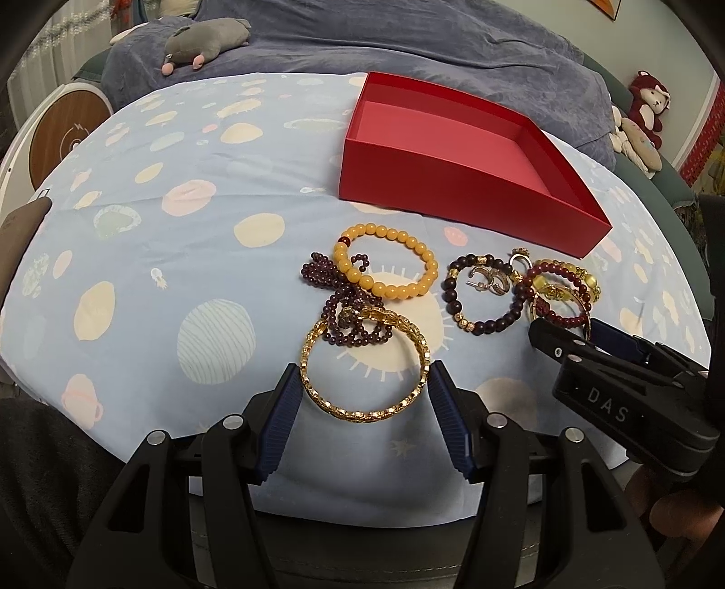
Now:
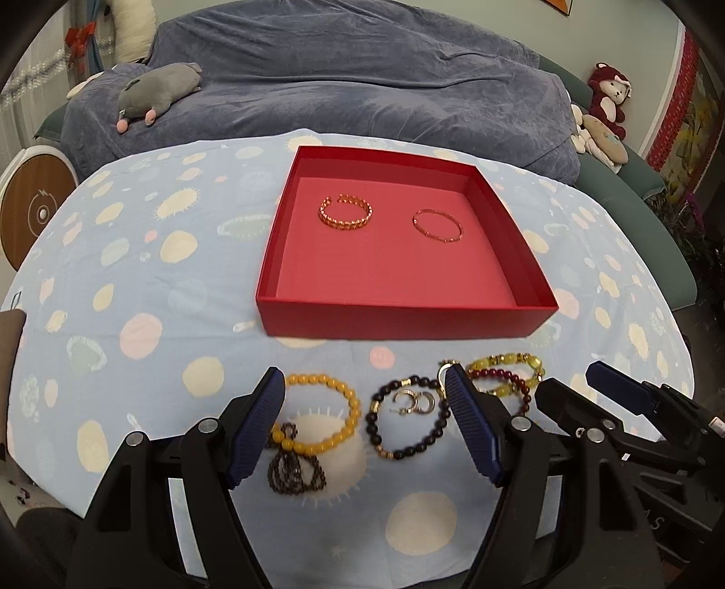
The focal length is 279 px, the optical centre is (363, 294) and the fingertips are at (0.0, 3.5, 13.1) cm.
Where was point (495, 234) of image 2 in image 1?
[546, 171]
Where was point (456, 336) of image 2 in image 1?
[522, 235]
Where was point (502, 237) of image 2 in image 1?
[553, 171]
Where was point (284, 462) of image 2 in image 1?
[343, 305]
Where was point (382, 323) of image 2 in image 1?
[458, 197]
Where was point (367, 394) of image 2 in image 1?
[443, 264]
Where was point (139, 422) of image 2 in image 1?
[166, 277]
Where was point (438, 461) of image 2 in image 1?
[518, 346]
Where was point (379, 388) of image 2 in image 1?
[456, 258]
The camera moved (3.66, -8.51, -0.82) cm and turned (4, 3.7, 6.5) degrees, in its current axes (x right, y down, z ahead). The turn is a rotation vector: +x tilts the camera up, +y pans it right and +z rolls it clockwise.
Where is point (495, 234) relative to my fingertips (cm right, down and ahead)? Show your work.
Same point in image 1: (546, 171)
Lens distortion: too large to triangulate
Depth by eye ~ 30.0 cm
Right of the camera ~ 15.8 cm
Down from the camera ~ -7.1 cm
From the fingertips = (right, down, depth) - fingertips = (15.8, -7.1, 30.0) - (0.0, 3.5, 13.1) = (15.8, -10.6, 16.9) cm
Between the fingers? no
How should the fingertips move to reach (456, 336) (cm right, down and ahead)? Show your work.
Same point in image 1: (522, 235)
Lens distortion: too large to triangulate
Depth by eye ~ 22.1 cm
Right of the camera ~ 7.7 cm
Down from the camera ~ 3.5 cm
From the fingertips = (right, down, depth) - fingertips = (7.7, 3.5, 22.1) - (0.0, 3.5, 13.1) = (7.7, 0.0, 9.0) cm
Between the fingers? no
